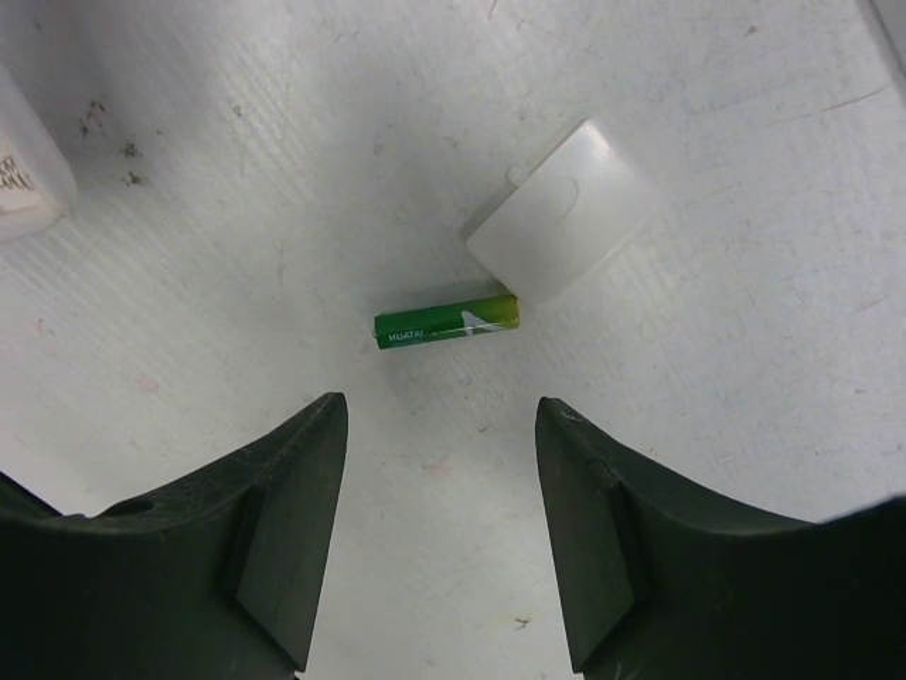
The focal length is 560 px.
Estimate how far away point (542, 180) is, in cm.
15.0
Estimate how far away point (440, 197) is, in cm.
15.4
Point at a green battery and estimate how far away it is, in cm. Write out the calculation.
Position in the image: (491, 315)
Edges: (374, 333), (516, 311)
Apparent size = √((516 − 374)² + (333 − 311)²) = 144 px
Real size ≈ 4.2 cm
Distance from the camera = focal length × real size ÷ apparent size = 560 × 4.2 ÷ 144 = 16.3 cm
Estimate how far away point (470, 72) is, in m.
0.139
